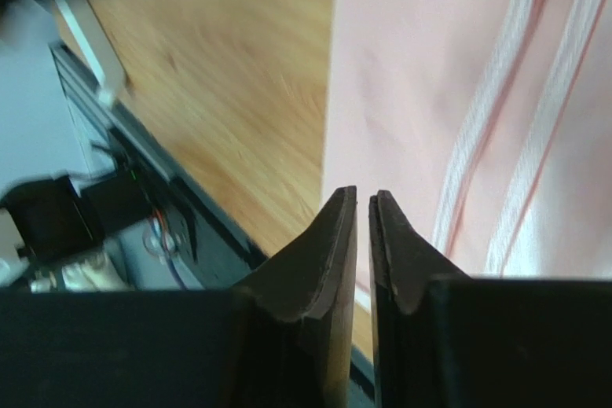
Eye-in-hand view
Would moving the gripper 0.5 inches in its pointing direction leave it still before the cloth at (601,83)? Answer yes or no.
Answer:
Yes.
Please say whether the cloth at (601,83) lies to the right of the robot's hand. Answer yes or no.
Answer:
Yes.
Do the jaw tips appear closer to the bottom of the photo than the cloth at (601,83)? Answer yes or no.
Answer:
Yes.
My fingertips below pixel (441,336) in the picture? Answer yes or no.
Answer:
No.
